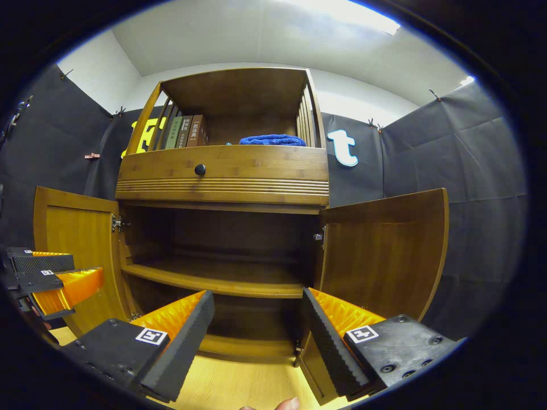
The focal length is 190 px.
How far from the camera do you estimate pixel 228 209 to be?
0.102 meters

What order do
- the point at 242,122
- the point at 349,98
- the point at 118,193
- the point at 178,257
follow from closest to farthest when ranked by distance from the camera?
1. the point at 118,193
2. the point at 178,257
3. the point at 242,122
4. the point at 349,98

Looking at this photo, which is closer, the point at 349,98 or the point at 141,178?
the point at 141,178

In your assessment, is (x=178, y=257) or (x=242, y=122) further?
(x=242, y=122)

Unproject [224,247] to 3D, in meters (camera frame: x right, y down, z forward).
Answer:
(-0.056, 0.057, 0.200)

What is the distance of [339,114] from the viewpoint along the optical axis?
1.042 ft

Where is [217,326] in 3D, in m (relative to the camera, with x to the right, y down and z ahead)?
(-0.055, 0.144, 0.144)

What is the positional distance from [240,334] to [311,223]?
0.141m

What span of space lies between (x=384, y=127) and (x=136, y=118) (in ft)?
1.581

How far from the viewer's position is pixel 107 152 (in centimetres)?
19.5

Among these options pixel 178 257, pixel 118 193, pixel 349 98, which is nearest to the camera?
pixel 118 193

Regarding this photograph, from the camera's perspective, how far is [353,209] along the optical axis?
0.077 metres

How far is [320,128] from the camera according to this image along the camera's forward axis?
0.379 feet

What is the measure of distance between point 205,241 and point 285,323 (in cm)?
14.3

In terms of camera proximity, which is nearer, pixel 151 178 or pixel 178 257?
pixel 151 178

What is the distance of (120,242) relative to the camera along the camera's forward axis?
10.1 centimetres

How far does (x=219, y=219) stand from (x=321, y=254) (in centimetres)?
13.8

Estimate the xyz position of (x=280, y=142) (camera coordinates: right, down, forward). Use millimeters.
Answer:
(6, -53, 129)

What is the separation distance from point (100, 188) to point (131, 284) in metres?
0.209

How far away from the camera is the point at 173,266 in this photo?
0.135 m

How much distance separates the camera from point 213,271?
13.8 cm

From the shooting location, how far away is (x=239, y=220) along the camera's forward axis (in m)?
0.205

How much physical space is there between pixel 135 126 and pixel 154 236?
122mm
